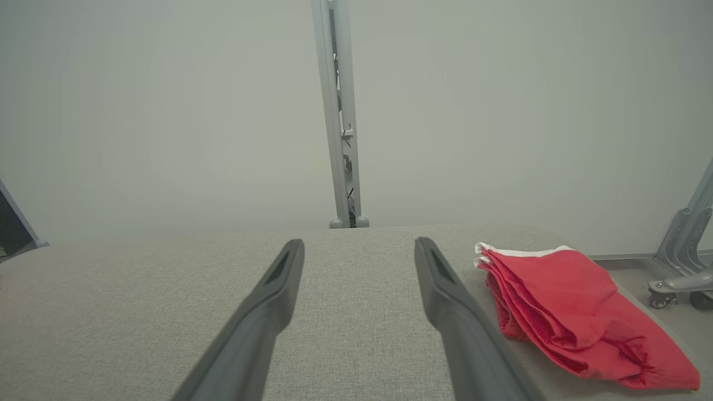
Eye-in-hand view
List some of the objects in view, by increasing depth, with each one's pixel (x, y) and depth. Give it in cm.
1. red folded cloth: [558, 300]; 25.3 cm
2. gray metal stand: [331, 19]; 59.7 cm

